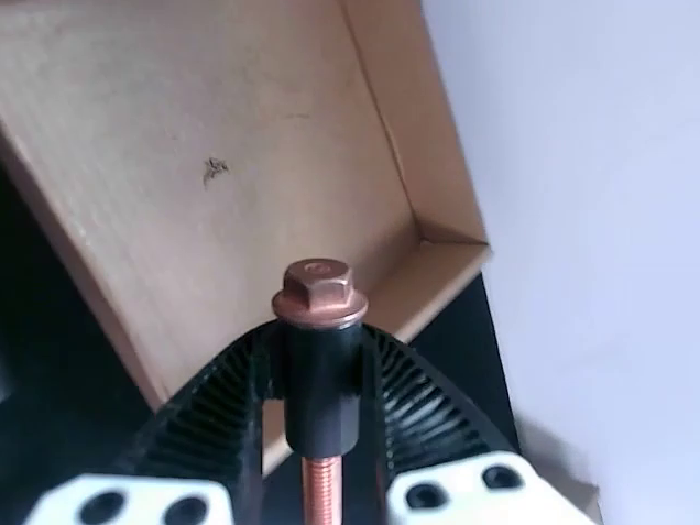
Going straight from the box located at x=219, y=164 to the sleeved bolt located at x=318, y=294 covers 18.2 centimeters.
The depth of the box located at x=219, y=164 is 27.3 centimeters.
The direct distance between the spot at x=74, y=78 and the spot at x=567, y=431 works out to 57.8 centimeters.
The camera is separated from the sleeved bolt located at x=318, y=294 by 11.4 centimeters.
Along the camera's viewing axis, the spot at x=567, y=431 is 57.1 centimeters out.
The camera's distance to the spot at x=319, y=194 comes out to 32.7 centimeters.
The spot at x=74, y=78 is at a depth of 21.9 centimeters.
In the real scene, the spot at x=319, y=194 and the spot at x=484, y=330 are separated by 27.7 centimeters, point to point.
